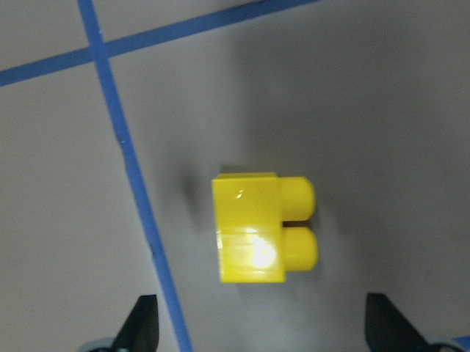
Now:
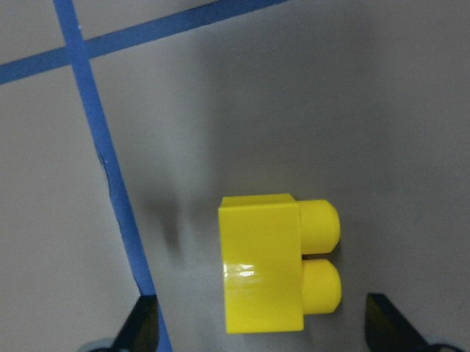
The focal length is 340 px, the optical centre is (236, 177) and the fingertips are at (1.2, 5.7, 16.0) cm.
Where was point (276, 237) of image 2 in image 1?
[260, 206]
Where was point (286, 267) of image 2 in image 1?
[268, 231]
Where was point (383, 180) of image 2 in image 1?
[357, 162]
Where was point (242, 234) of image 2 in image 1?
[232, 202]
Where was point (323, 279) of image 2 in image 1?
[302, 242]
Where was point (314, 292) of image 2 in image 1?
[294, 253]
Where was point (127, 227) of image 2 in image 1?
[140, 196]
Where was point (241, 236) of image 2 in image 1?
[231, 204]
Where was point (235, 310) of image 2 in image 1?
[227, 264]
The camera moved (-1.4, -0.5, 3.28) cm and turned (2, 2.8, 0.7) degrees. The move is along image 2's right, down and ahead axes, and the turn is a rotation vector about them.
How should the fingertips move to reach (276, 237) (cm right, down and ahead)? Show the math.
Same point in image 1: (260, 206)
Lens distortion: small
Without the rotation = (260, 206) rotated by (-2, -2.8, -0.7) degrees = (244, 218)
Disparity in x = 244 - 276 = -32 px
Pixels from centre = 244 - 236 = 8 px
Depth = (focal length * move right - pixels from centre * move ahead) / disparity = (340 * (-1.4) - 8 * 3.28) / (-32) = (-476 - 26.24) / (-32) = -502.24 / (-32) = 15.7 cm
Right of the camera = (x - centre x) * depth / focal length = (276 - 236) * 15.7 / 340 = 1.8 cm
Down from the camera = (y - centre y) * depth / focal length = (237 - 177) * 15.7 / 340 = 2.8 cm
Offset = (right, down, depth) - fingertips = (1.8, 2.8, 15.7) - (1.2, 5.7, 16.0) = (0.6, -2.9, -0.3) cm
Would closing now pinch that exact spot? no
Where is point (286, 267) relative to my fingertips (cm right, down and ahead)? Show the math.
Same point in image 1: (268, 231)
Lens distortion: small
Without the rotation = (268, 231) rotated by (-2, -2.8, -0.7) degrees = (252, 243)
Disparity in x = 252 - 286 = -34 px
Pixels from centre = 252 - 236 = 16 px
Depth = (focal length * move right - pixels from centre * move ahead) / disparity = (340 * (-1.4) - 16 * 3.28) / (-34) = (-476 - 52.48) / (-34) = -528.48 / (-34) = 15.5 cm
Right of the camera = (x - centre x) * depth / focal length = (286 - 236) * 15.5 / 340 = 2.3 cm
Down from the camera = (y - centre y) * depth / focal length = (267 - 177) * 15.5 / 340 = 4.1 cm
Offset = (right, down, depth) - fingertips = (2.3, 4.1, 15.5) - (1.2, 5.7, 16.0) = (1.1, -1.6, -0.5) cm
Would closing now pinch that exact spot? maybe
